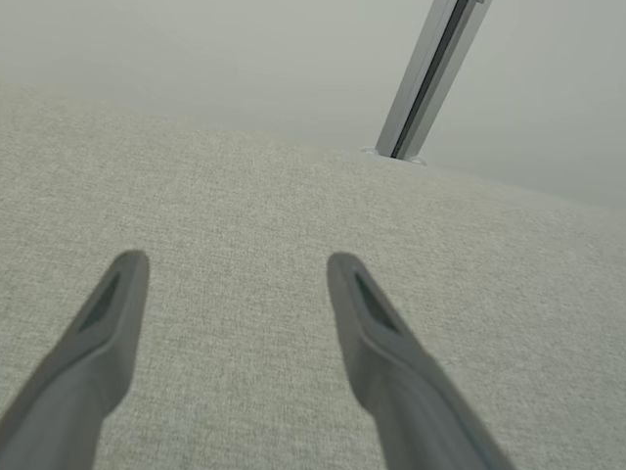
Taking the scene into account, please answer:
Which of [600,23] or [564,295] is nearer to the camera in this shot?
[564,295]

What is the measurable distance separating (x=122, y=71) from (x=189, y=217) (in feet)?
1.587

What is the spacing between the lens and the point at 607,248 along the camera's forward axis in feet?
1.294

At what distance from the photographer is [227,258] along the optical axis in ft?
0.837

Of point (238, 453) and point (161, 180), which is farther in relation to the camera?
point (161, 180)

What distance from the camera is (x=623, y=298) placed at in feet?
1.095

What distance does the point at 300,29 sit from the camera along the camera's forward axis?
64.0 centimetres

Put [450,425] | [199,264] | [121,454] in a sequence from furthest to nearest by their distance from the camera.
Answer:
1. [199,264]
2. [121,454]
3. [450,425]

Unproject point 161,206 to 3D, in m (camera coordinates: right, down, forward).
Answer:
(-0.092, -0.017, 0.279)

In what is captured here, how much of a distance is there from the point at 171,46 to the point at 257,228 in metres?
0.469

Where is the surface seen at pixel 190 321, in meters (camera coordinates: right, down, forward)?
(-0.057, 0.040, 0.214)

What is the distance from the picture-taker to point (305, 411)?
0.640ft

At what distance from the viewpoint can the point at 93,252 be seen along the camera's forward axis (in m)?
0.233

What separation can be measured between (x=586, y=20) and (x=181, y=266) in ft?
2.218

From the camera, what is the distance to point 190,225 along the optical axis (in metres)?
0.271

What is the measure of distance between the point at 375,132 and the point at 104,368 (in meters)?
0.696

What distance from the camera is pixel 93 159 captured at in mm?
307

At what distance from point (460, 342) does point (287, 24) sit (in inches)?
20.53

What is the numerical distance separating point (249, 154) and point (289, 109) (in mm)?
348

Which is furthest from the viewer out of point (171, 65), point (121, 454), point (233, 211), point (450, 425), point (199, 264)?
point (171, 65)

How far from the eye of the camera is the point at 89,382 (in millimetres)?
69

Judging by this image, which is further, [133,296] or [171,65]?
[171,65]

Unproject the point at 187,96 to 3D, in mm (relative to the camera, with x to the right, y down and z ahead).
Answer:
(-186, -204, 681)
